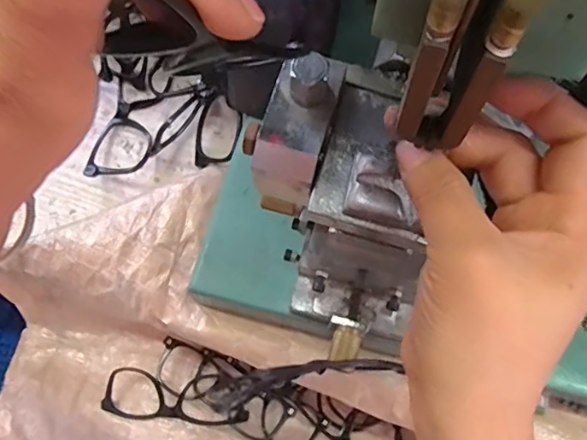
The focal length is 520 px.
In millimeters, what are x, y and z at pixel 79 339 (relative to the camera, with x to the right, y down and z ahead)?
(-227, 127, 550)

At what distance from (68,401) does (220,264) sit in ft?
0.803

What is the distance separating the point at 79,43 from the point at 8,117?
27mm

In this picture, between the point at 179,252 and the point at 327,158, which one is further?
the point at 179,252

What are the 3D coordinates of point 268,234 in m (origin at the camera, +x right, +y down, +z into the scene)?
(-0.018, 0.011, 0.382)

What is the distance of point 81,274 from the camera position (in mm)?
412

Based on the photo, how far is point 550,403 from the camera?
1.221 feet

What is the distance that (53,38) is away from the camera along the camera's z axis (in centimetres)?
10.8

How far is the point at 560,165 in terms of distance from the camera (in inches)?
7.55

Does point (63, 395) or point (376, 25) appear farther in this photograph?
point (63, 395)

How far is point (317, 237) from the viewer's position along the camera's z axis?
0.306m

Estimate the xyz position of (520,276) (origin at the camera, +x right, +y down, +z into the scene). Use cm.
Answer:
(7.5, 1.9, 16.7)

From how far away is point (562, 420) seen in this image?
1.210ft

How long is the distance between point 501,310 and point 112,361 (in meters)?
0.456

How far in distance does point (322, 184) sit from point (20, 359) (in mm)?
443

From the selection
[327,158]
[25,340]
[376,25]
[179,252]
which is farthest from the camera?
[25,340]

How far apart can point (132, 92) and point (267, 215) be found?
0.196m

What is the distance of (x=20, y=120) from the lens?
4.96 inches

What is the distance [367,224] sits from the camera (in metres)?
0.244

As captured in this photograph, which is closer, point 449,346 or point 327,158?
point 449,346

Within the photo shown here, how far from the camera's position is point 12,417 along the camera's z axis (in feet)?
1.583

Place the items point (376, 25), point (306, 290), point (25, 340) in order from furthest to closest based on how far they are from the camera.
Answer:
1. point (25, 340)
2. point (306, 290)
3. point (376, 25)

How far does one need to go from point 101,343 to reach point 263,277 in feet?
0.854
